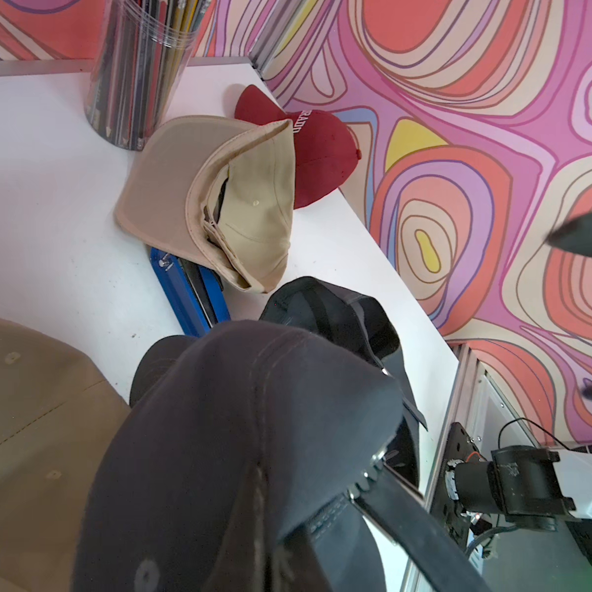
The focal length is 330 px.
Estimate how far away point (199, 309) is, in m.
0.355
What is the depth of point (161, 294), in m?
0.361
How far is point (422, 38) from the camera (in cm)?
54.7
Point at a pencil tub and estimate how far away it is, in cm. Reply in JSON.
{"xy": [150, 29], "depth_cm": 30.0}
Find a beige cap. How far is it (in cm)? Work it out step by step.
Pixel: (206, 155)
Opposite edges: (120, 198), (292, 206)
Apparent size = sqrt((292 - 120)^2 + (206 - 198)^2) = 172 px
Real size: about 22.1 cm
Depth = focal length * real size / apparent size = 330 * 22.1 / 172 = 42.4 cm
